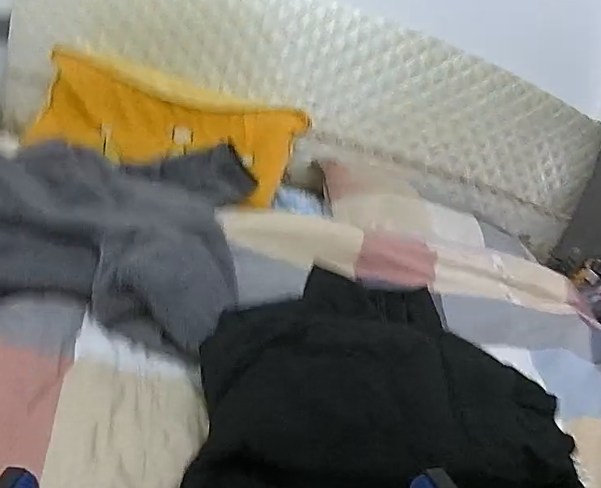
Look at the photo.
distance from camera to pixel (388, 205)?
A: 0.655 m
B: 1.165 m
B

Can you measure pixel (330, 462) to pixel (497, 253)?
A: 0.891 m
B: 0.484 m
A

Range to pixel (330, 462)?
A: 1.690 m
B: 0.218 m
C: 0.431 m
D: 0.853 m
C

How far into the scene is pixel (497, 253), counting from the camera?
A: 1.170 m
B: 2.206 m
A

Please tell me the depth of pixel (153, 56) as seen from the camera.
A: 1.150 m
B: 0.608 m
A

